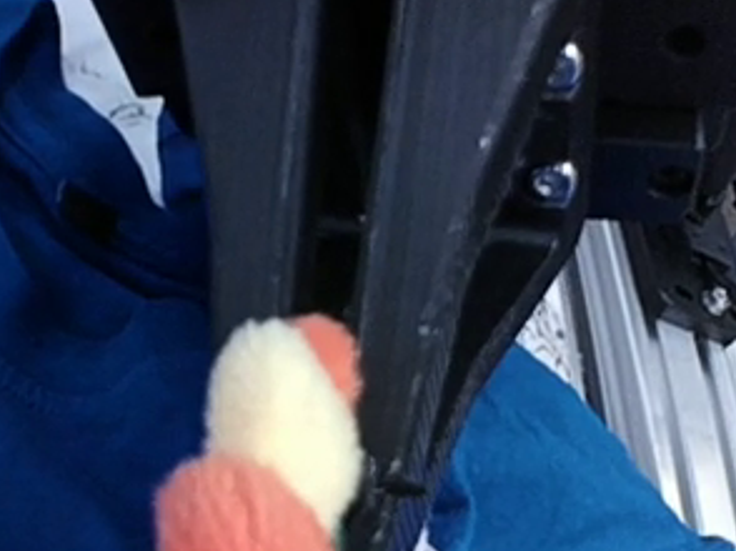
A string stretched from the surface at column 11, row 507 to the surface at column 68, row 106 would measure 109 millimeters.
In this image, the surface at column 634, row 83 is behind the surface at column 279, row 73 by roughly 35 millimeters.
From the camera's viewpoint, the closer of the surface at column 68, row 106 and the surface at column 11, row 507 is the surface at column 11, row 507.
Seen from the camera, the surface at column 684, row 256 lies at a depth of 348 millimeters.
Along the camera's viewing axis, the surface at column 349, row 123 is 98 millimeters out.
